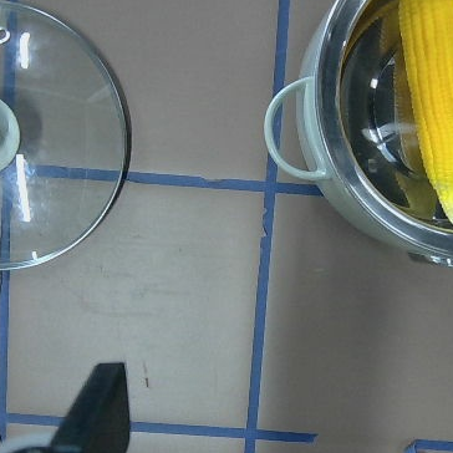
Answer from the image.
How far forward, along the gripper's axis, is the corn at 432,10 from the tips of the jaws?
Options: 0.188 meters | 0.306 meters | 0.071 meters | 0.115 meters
0.306 meters
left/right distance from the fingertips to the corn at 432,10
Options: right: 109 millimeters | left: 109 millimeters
right: 109 millimeters
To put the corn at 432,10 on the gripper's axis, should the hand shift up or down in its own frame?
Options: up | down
up
